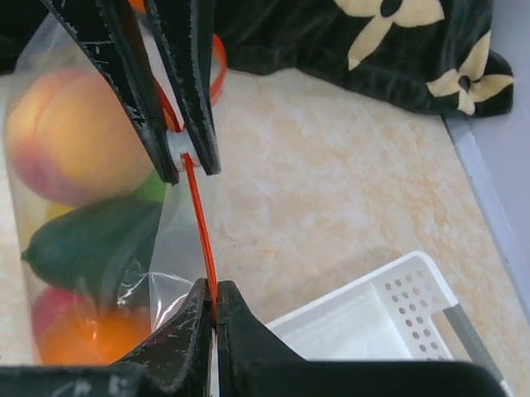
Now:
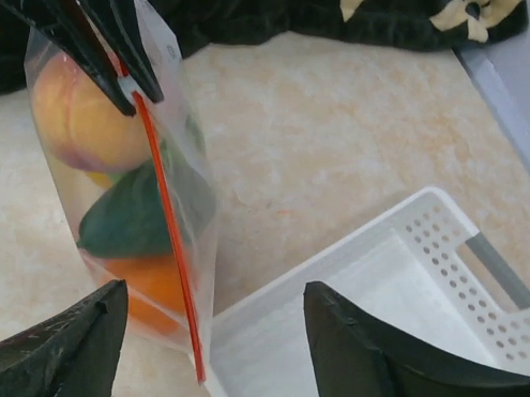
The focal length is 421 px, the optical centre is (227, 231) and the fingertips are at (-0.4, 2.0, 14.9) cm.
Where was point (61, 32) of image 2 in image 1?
[110, 53]
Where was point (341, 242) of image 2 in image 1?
[328, 296]
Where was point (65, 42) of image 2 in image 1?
[111, 69]
